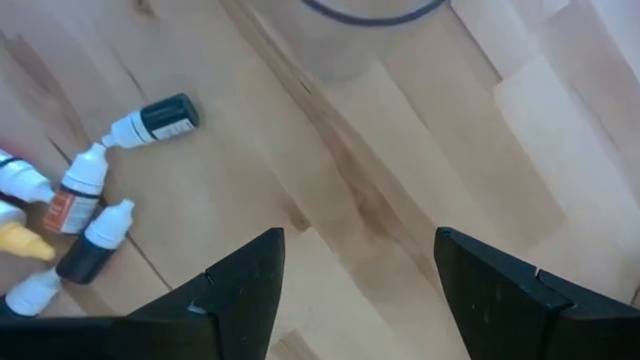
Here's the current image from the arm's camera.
### Which is nearer to the fingertips of the gripper, the yellow-tipped bottle at 22,242 or the white cap at 106,231? Reply in plain English.
Nearer: the white cap

